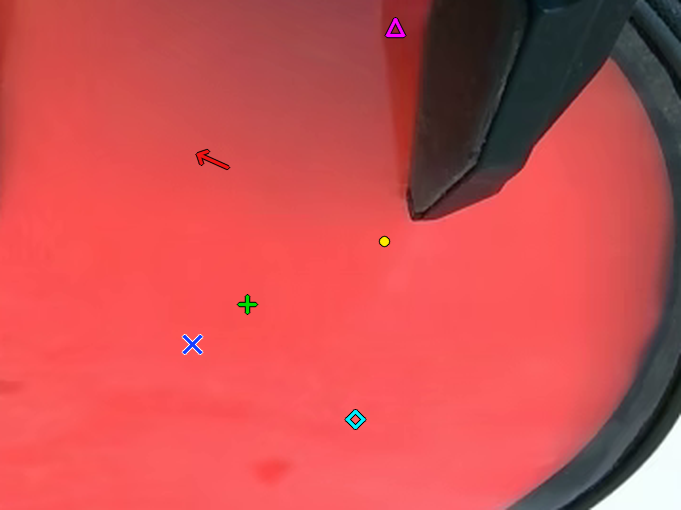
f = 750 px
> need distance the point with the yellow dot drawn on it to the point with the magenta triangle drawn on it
The distance is about 3.8 cm.
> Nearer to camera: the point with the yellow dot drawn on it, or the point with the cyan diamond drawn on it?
The point with the yellow dot drawn on it is the nearer one.
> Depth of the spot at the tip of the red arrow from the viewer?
That's 11.9 cm.
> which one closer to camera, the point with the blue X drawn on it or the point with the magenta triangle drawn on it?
The point with the magenta triangle drawn on it is closer.
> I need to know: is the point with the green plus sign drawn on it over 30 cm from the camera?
no
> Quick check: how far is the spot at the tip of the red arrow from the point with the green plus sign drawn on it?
Around 3.2 cm, point to point.
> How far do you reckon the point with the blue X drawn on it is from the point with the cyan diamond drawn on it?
Around 4.0 cm, point to point.
